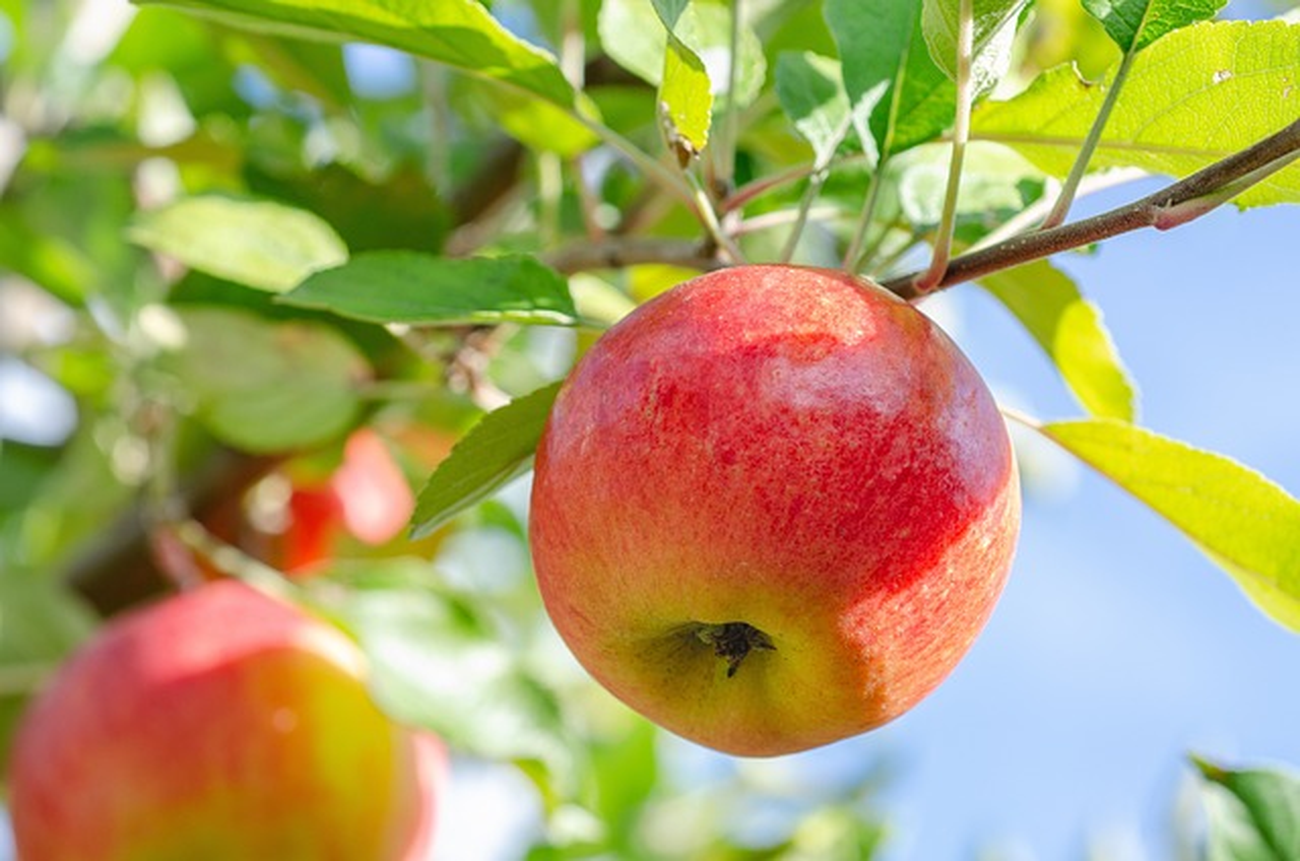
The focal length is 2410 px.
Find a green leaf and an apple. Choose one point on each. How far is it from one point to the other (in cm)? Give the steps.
Green leaf: at (439, 291), depth ≈ 42.7 cm
Apple: at (774, 510), depth ≈ 37.0 cm
Difference in the image plane ≈ 6.8 cm
Depth difference = 42.7 − 37.0 = 5.7 cm
Distance = √(difference in the image plane² + depth difference²) = √(6.8² + 5.7²) = 8.9 cm
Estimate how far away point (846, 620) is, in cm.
38.0
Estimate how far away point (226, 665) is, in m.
0.595
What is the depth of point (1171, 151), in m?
0.417
